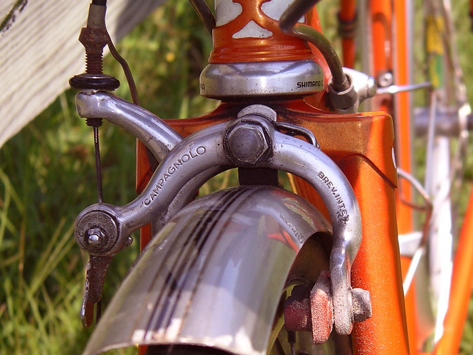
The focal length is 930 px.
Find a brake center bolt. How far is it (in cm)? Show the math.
Pixel: (246, 143)
Edge pixels: (240, 122), (252, 164)
Apparent size = sqrt((252 - 240)^2 + (164 - 122)^2) = 44 px
Actual size ≈ 1.3 cm
Distance from the camera = focal length * actual size / apparent size = 930 * 1.3 / 44 = 27.5 cm
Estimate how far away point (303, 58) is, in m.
0.309
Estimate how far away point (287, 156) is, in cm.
28.4
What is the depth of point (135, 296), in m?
0.256
